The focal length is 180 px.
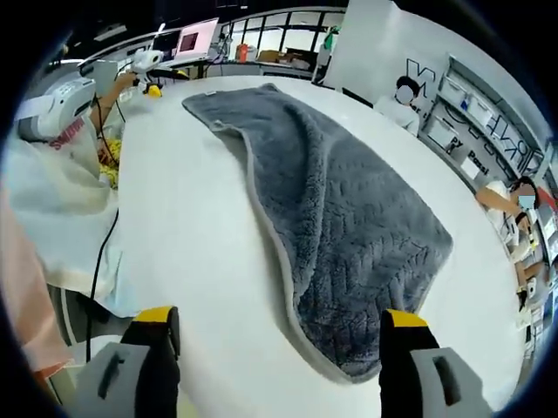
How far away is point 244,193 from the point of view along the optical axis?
0.674ft

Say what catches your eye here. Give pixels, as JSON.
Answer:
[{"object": "white sleeve", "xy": [82, 150]}]

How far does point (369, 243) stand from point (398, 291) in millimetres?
59

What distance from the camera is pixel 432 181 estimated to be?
382 mm

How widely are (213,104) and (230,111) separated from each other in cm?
7.2

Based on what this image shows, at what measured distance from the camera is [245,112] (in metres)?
0.341

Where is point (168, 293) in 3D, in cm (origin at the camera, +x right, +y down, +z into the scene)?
(-9.2, 5.8, 12.4)

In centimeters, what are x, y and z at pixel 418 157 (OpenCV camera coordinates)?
(49.3, -23.6, 48.5)

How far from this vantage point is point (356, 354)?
10.4 centimetres

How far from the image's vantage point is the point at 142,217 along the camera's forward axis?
0.159 metres

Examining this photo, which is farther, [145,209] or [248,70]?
[248,70]

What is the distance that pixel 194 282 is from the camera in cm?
13.5

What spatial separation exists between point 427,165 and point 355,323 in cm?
62.7

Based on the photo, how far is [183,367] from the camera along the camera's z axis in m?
0.090

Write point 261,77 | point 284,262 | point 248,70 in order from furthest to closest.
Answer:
point 248,70, point 261,77, point 284,262

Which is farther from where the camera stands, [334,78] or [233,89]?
[334,78]

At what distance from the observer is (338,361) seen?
0.101m

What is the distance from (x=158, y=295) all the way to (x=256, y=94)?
54.9cm
